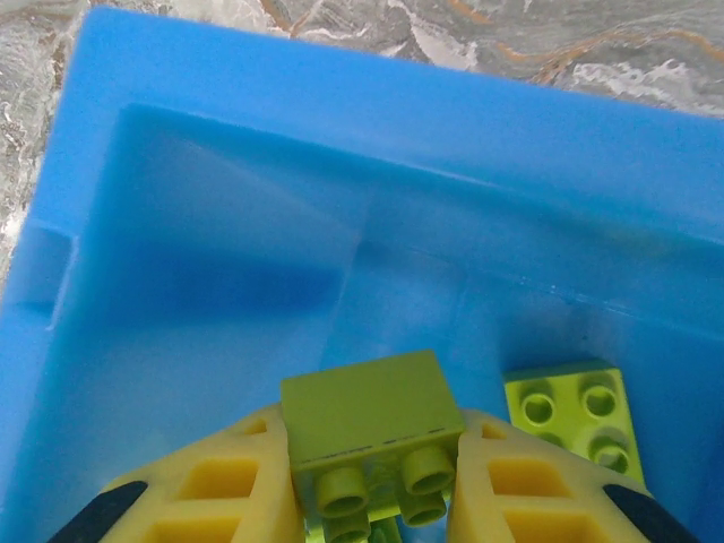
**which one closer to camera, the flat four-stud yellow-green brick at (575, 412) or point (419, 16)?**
the flat four-stud yellow-green brick at (575, 412)

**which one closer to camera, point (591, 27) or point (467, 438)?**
point (467, 438)

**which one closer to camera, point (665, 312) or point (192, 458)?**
point (192, 458)

